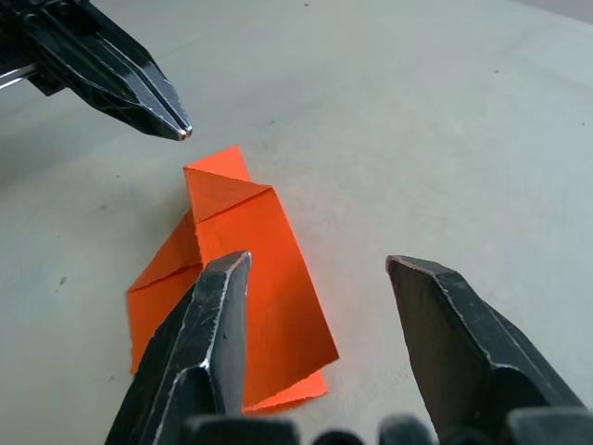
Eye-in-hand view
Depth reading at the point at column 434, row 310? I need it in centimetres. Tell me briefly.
About 7.5 centimetres from the camera.
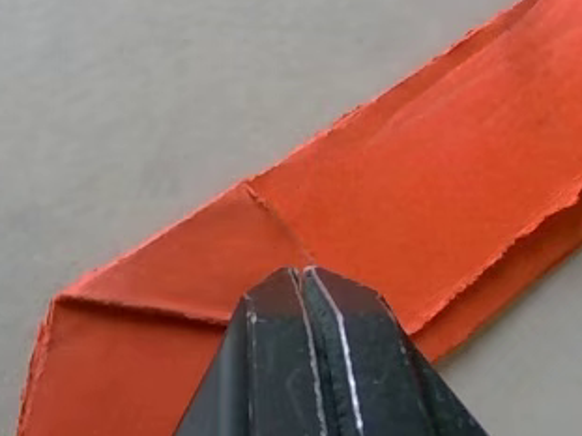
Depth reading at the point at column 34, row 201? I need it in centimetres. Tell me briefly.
About 11.0 centimetres from the camera.
